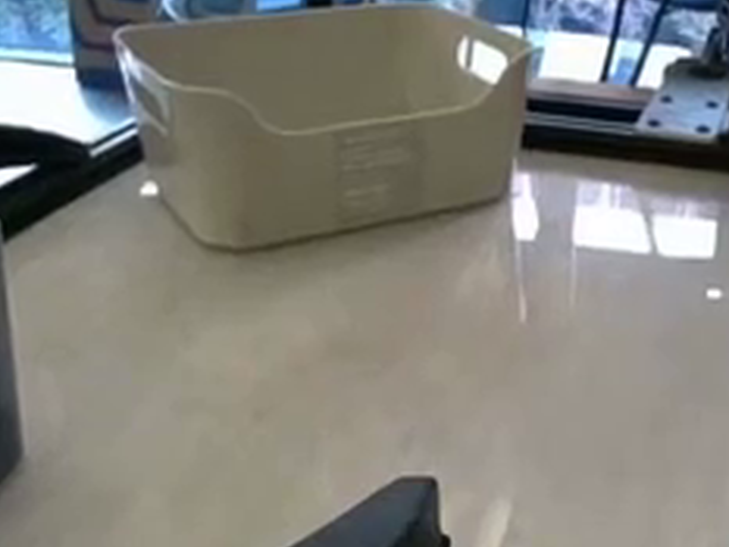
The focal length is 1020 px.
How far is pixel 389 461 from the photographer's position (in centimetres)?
35.7

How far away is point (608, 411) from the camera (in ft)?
1.229

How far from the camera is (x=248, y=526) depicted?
330mm

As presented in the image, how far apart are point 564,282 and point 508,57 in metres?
0.147

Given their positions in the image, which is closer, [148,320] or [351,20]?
[148,320]

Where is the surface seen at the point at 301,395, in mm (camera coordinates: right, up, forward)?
(-23, -47, 399)

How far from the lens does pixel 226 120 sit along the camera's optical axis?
1.591ft

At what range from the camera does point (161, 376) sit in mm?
416

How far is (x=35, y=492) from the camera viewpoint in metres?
0.353

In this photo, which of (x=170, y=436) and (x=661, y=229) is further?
(x=661, y=229)

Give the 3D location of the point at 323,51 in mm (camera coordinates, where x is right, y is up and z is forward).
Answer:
(-21, 129, 621)

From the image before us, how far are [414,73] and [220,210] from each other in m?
0.191

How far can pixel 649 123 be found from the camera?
2.036 feet

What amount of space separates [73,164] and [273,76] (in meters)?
0.120

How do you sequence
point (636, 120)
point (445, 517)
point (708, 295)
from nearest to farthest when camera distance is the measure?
point (445, 517) < point (708, 295) < point (636, 120)

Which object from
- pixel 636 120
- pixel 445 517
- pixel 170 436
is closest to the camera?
pixel 445 517

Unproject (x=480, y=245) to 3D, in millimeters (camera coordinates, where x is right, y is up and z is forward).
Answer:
(60, 14, 515)

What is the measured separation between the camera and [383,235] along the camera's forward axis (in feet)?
1.742

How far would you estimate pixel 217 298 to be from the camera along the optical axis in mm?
474

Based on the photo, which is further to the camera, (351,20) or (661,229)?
(351,20)

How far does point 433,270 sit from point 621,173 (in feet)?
0.563

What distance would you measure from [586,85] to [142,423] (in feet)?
1.449

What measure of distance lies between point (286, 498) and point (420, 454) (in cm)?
5.0
